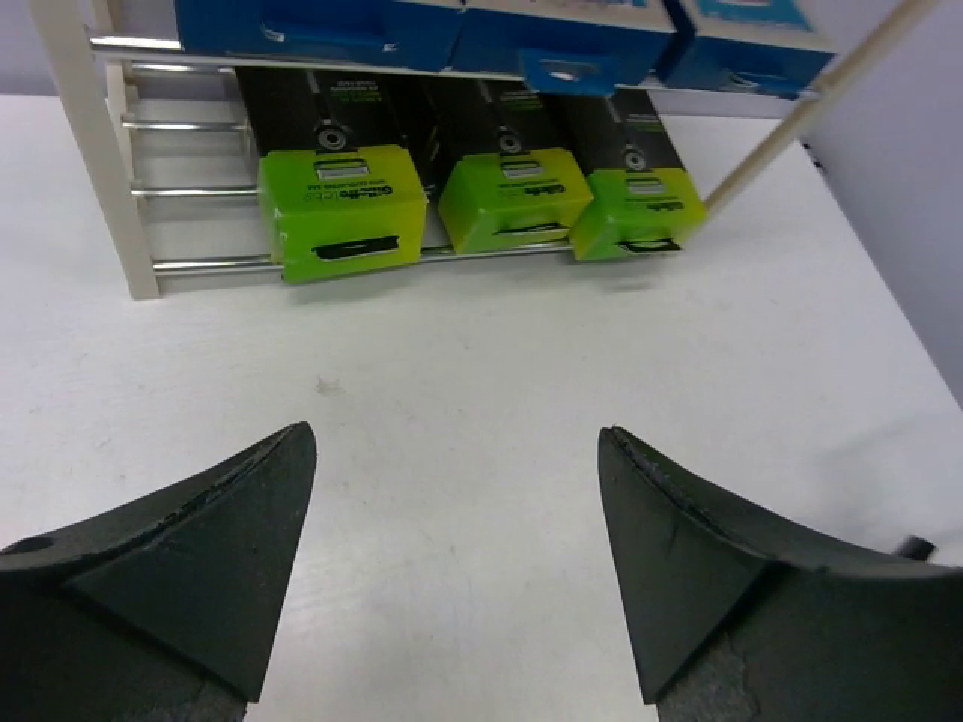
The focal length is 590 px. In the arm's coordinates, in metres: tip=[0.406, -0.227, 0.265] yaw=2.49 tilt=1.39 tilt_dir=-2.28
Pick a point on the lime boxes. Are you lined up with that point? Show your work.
Lime boxes: at (343, 208)
Where the gripper would land if lowered vertically: (343, 578)
Offset right in the image ≈ -0.035 m
Offset up in the image ≈ 0.203 m
Image right, in the arm's axes = (cos(yaw), sin(yaw)) = (cos(2.49), sin(2.49)) = (-0.795, 0.606)
Image up, in the arm's axes = (-sin(yaw), cos(yaw)) = (-0.606, -0.795)
Move = offset right × image right + offset up × image up = -0.035 × (-0.795, 0.606) + 0.203 × (-0.606, -0.795) = (-0.095, -0.183) m
Goal = tip + move = (0.406, -0.227) + (-0.095, -0.183) = (0.311, -0.410) m
Length of the move = √((-0.095)² + (-0.183)²) = 0.206 m
Lined up (within 0.02 m)? 0.206 ≥ 0.02, so no
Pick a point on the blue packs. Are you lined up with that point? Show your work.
Blue packs: at (318, 27)
Where the gripper would land if lowered vertically: (343, 578)
Offset right in the image ≈ -0.059 m
Offset up in the image ≈ 0.184 m
Image right, in the arm's axes = (cos(yaw), sin(yaw)) = (cos(2.49), sin(2.49)) = (-0.795, 0.606)
Image up, in the arm's axes = (-sin(yaw), cos(yaw)) = (-0.606, -0.795)
Move = offset right × image right + offset up × image up = -0.059 × (-0.795, 0.606) + 0.184 × (-0.606, -0.795) = (-0.065, -0.182) m
Goal = tip + move = (0.406, -0.227) + (-0.065, -0.182) = (0.341, -0.409) m
Length of the move = √((-0.065)² + (-0.182)²) = 0.193 m
Lined up (within 0.02 m)? 0.193 ≥ 0.02, so no
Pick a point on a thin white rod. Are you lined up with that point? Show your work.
Thin white rod: at (813, 113)
Where the gripper would land if lowered vertically: (343, 578)
Offset right in the image ≈ 0.261 m
Offset up in the image ≈ 0.295 m
Image right, in the arm's axes = (cos(yaw), sin(yaw)) = (cos(2.49), sin(2.49)) = (-0.795, 0.606)
Image up, in the arm's axes = (-sin(yaw), cos(yaw)) = (-0.606, -0.795)
Move = offset right × image right + offset up × image up = 0.261 × (-0.795, 0.606) + 0.295 × (-0.606, -0.795) = (-0.386, -0.076) m
Goal = tip + move = (0.406, -0.227) + (-0.386, -0.076) = (0.020, -0.303) m
Length of the move = √((-0.386)² + (-0.076)²) = 0.393 m
Lined up (within 0.02 m)? 0.393 ≥ 0.02, so no
